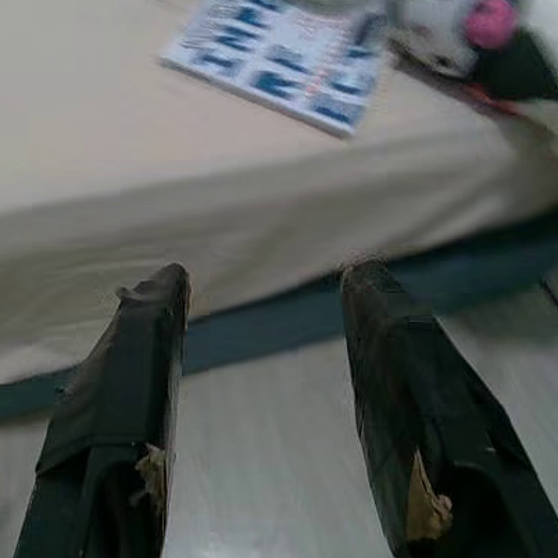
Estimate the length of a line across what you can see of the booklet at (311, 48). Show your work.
Physical size ~ 20.1 cm
Edge pixels: (200, 3), (377, 76)
Size in pixels = sqrt((377 - 200)**2 + (76 - 3)**2) = 191 px
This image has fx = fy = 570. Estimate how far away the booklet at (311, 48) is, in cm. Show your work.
Distance from the camera = focal length * physical size / size in pixels = 570 * 20.1 / 191 = 60.0 cm
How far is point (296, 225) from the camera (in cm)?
60.2
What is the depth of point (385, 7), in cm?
55.1
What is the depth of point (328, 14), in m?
0.582
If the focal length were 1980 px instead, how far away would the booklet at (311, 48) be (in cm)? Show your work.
Distance from the camera = focal length * physical size / size in pixels = 1980 * 20.1 / 191 = 208.4 cm
